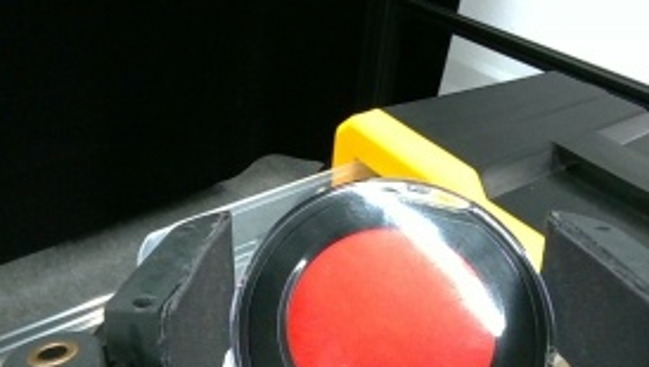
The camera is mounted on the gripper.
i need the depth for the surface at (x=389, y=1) It's about 1.360 m away.
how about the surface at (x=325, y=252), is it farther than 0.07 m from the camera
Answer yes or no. yes
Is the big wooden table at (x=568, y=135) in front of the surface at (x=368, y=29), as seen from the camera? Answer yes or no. I don't see a big wooden table.
